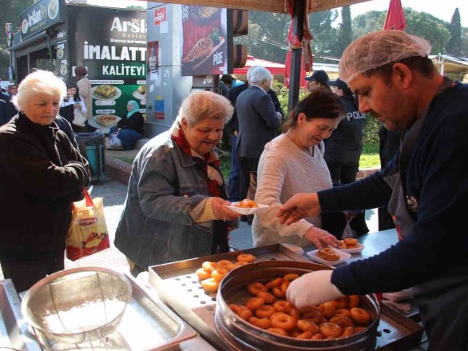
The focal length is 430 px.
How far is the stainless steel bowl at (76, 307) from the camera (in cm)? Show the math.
Edges: (21, 304), (128, 304)
Real size ≈ 36.6 cm
Apparent size = 128 − 21 = 107 px
Depth = focal length × real size ÷ apparent size = 430 × 36.6 ÷ 107 = 147.1 cm
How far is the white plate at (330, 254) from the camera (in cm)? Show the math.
Edges: (307, 251), (345, 260)
Real size ≈ 21.1 cm
Apparent size = √((345 − 307)² + (260 − 251)²) = 39 px
Depth = focal length × real size ÷ apparent size = 430 × 21.1 ÷ 39 = 232.6 cm
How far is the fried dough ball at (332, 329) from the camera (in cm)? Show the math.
Edges: (319, 330), (343, 330)
Real size ≈ 7.5 cm
Apparent size = 343 − 319 = 24 px
Depth = focal length × real size ÷ apparent size = 430 × 7.5 ÷ 24 = 134.4 cm
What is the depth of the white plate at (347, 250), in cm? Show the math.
Edges: (333, 249), (363, 245)
Real size ≈ 17.4 cm
Apparent size = √((363 − 333)² + (249 − 245)²) = 30 px
Depth = focal length × real size ÷ apparent size = 430 × 17.4 ÷ 30 = 249.4 cm
